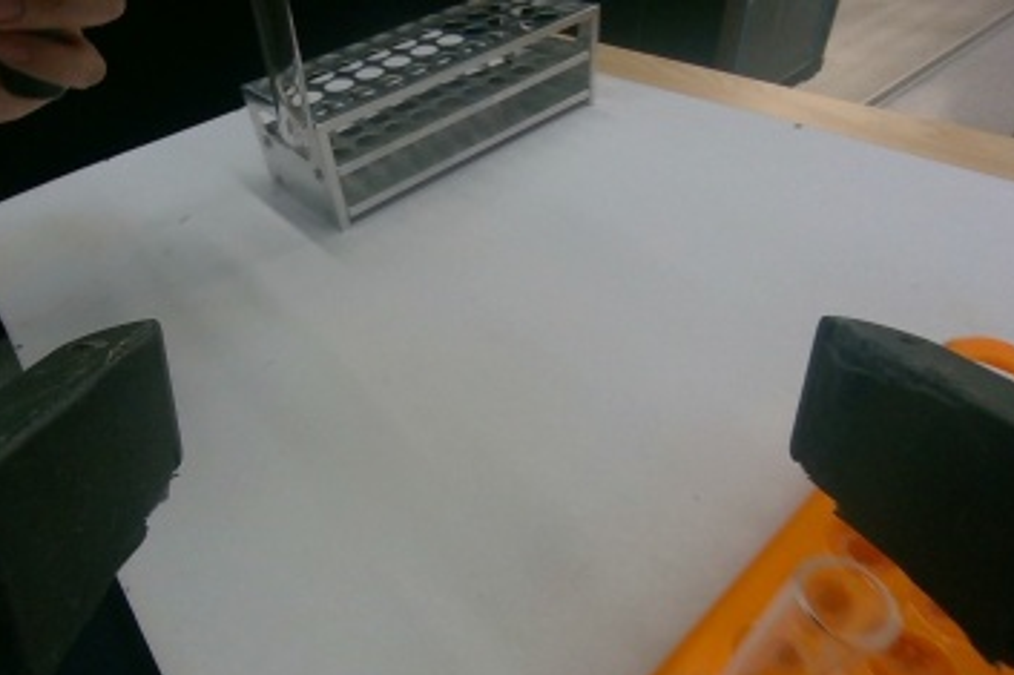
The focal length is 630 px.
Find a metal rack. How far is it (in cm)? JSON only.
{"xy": [374, 116], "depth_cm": 40.8}
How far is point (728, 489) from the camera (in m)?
0.242
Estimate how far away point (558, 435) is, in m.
0.270
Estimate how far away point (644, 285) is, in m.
0.334
